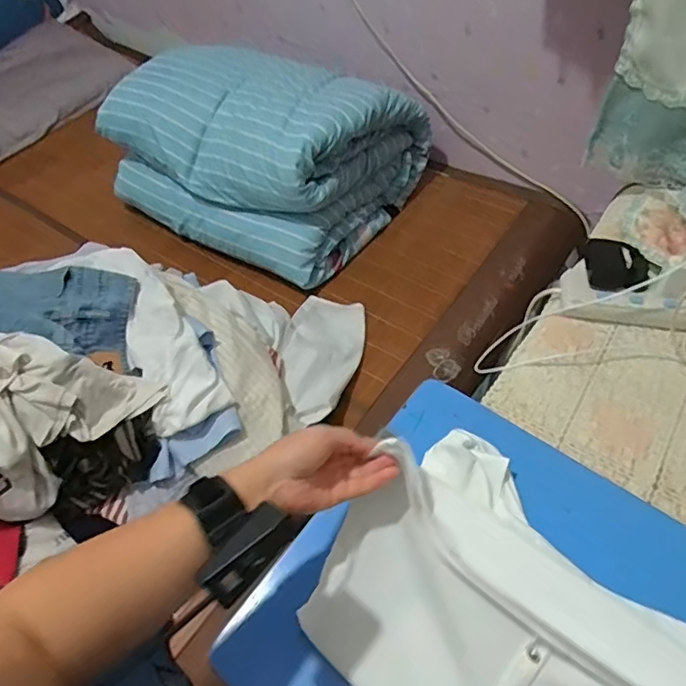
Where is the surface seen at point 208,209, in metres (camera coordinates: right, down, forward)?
(-0.316, -0.313, 1.270)

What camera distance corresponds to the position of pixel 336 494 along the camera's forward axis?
46.7 cm

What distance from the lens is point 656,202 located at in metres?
0.819

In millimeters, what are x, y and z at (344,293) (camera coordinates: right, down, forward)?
(4, -113, 1237)

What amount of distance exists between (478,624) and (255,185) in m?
0.929

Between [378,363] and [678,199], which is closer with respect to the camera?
[678,199]

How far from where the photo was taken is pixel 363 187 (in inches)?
49.52

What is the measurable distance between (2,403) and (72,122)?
4.309 feet

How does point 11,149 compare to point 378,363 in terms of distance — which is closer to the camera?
point 378,363

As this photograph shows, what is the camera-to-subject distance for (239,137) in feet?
3.832

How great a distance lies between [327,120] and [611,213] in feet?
1.807

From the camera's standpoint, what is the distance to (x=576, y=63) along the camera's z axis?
1158 millimetres

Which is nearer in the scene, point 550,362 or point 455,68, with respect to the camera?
point 550,362

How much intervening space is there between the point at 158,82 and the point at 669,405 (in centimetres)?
121.2

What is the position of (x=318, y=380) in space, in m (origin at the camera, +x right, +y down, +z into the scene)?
(-0.048, 0.073, 1.051)

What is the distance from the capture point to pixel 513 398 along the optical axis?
2.264ft

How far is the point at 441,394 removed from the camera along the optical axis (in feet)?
2.173

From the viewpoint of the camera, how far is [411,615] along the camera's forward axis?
1.666ft

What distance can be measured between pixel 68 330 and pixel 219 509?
60.5 cm

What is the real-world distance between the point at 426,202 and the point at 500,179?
221 mm

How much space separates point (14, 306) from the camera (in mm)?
909

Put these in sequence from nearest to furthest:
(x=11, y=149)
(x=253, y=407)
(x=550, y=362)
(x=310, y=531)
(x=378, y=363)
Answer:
(x=310, y=531) → (x=550, y=362) → (x=253, y=407) → (x=378, y=363) → (x=11, y=149)

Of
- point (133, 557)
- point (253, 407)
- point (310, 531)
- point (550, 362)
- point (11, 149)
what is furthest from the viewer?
point (11, 149)
